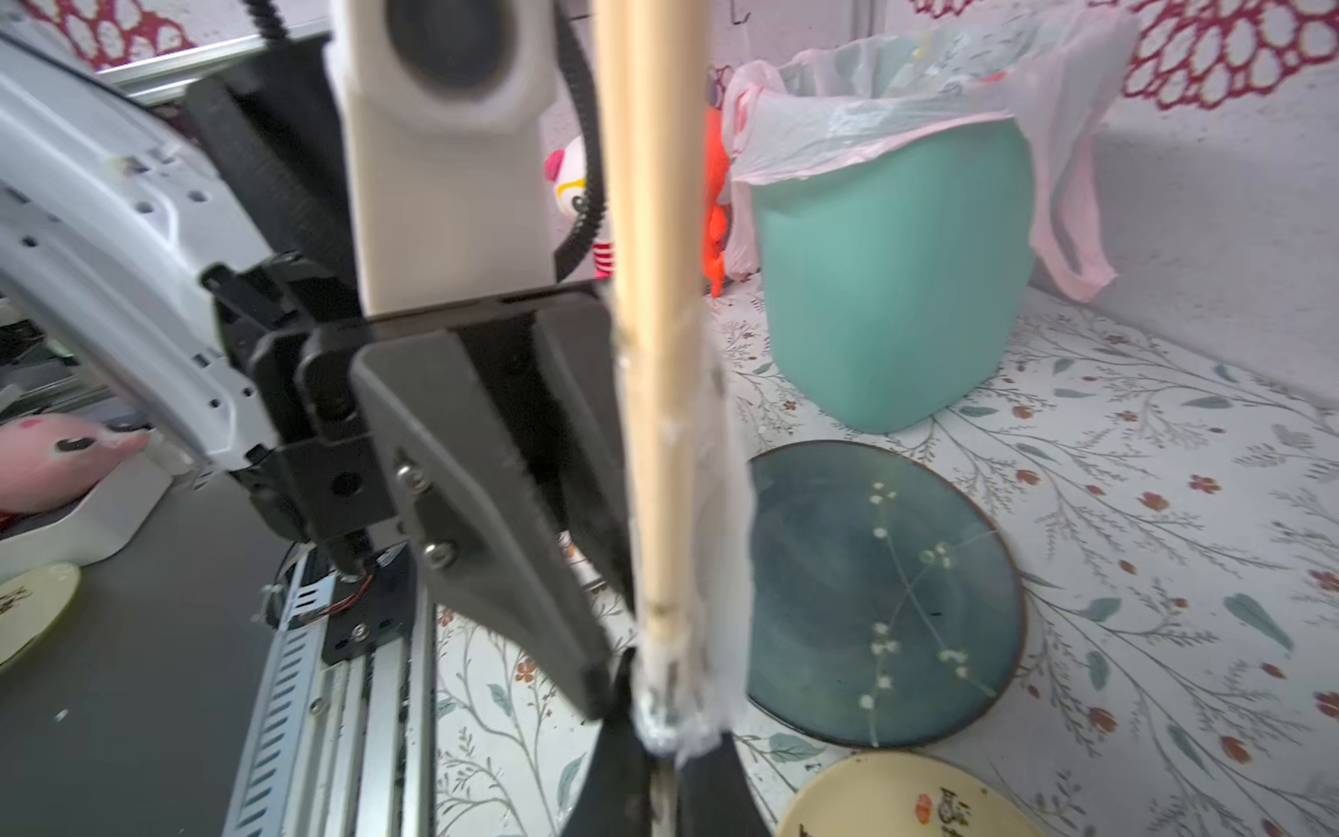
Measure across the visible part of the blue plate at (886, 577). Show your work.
Actual size ≈ 20.1 cm
Edges: (885, 747), (889, 452)
Apparent size = √((889 − 885)² + (747 − 452)²) = 295 px
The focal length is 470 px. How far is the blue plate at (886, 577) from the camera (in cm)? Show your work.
Depth = focal length × actual size / apparent size = 470 × 20.1 / 295 = 32.0 cm
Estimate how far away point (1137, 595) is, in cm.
29.9
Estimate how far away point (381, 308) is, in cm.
10.6
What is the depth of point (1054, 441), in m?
0.395
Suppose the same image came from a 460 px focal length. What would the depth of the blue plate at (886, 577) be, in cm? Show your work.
Depth = focal length × actual size / apparent size = 460 × 20.1 / 295 = 31.3 cm
